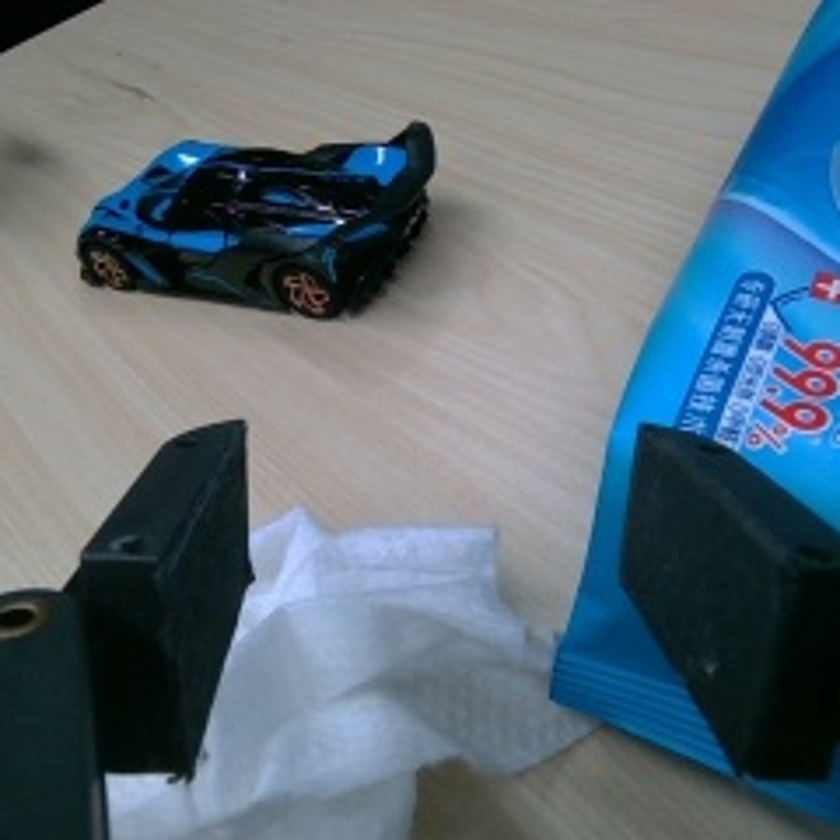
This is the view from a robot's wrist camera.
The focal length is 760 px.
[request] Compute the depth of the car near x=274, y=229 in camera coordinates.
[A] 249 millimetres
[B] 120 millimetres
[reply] A
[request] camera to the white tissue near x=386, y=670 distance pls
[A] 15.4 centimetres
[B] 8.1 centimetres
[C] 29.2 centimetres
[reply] A
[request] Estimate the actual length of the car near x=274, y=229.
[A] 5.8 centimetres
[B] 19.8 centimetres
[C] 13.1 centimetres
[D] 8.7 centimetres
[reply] C
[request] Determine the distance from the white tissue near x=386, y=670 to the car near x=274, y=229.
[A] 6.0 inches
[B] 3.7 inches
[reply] A
